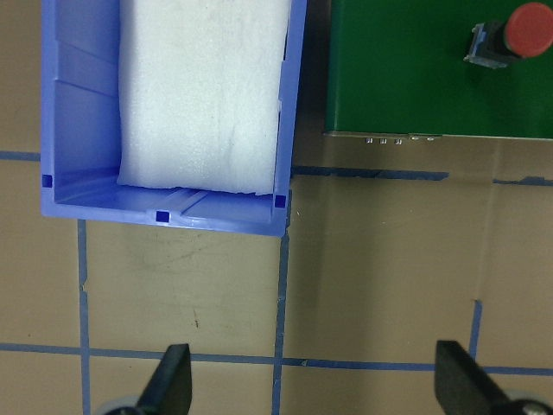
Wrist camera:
The range from the camera to the red button is 11.7 inches.
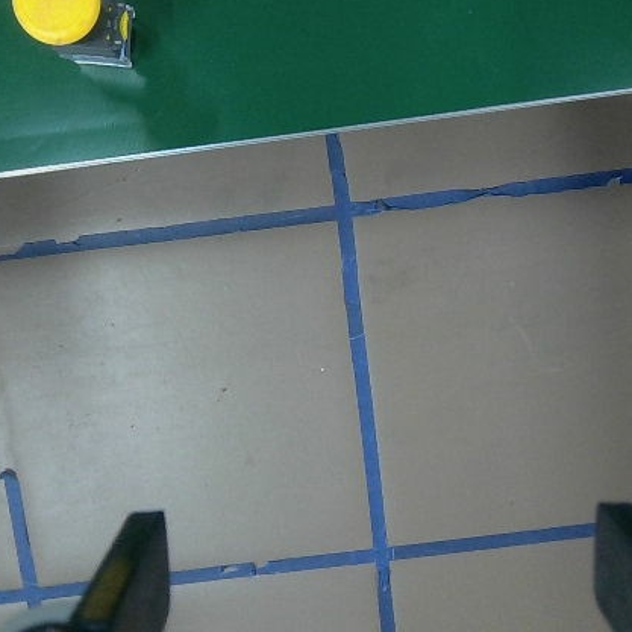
The range from the camera to the yellow button @ (56, 2) is 12.8 inches.
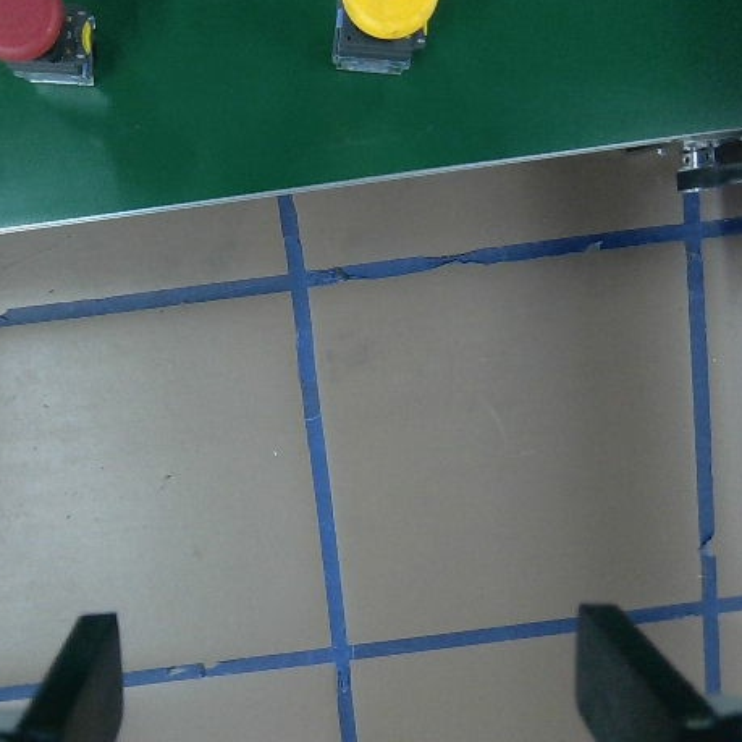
The range from the camera to the yellow button @ (390, 2) is 12.7 inches.
